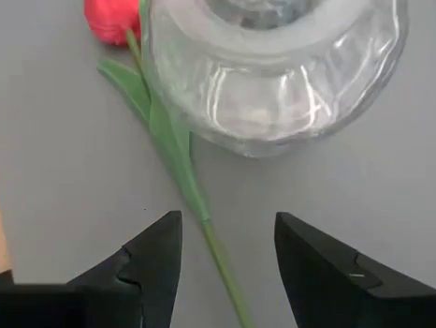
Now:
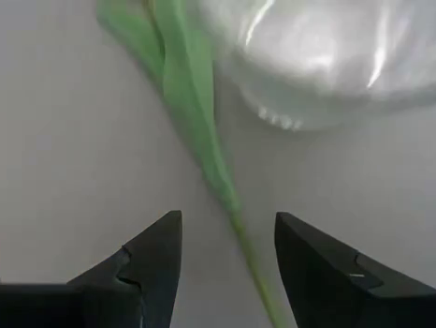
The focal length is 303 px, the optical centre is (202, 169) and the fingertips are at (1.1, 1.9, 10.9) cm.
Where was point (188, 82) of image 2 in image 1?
[168, 125]
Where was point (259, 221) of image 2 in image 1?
[228, 231]
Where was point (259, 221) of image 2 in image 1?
[228, 231]
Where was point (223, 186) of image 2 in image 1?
[195, 200]
